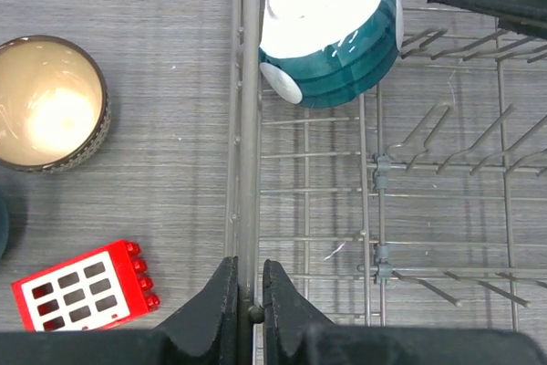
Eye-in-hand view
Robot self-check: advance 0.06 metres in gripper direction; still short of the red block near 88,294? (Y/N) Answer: Y
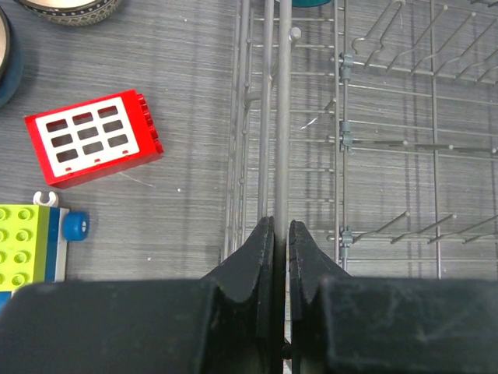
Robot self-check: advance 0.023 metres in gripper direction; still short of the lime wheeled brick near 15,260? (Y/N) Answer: Y
